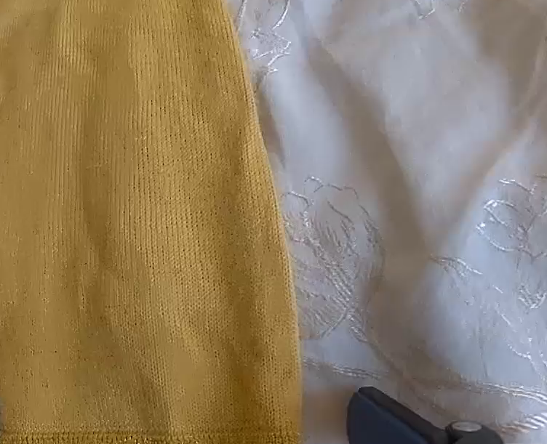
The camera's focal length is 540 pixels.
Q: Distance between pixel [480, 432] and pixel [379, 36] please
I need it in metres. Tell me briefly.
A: Around 0.130 m.
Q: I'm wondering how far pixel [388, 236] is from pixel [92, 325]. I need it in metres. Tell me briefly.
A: About 0.087 m.
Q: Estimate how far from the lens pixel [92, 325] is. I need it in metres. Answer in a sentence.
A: Its depth is about 0.149 m.
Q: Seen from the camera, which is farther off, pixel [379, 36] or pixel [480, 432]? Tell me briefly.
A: Farther: pixel [379, 36]
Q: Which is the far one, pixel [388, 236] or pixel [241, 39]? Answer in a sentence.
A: It's pixel [241, 39].
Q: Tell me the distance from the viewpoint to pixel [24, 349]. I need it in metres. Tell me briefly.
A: Maybe 0.149 m.
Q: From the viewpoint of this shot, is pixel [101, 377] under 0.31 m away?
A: yes
